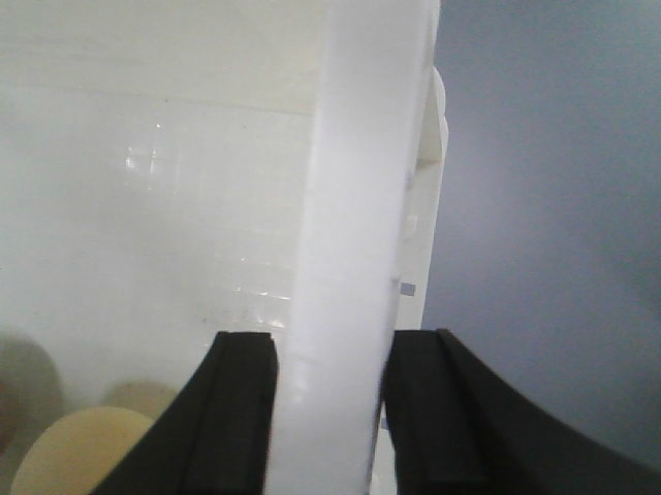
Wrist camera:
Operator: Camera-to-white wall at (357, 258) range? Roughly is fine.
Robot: ~8 cm
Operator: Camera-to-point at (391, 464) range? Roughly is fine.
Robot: ~25 cm
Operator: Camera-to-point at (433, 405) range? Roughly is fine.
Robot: ~9 cm
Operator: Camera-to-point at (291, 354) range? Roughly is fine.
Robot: ~8 cm
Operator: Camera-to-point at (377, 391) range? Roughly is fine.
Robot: ~9 cm
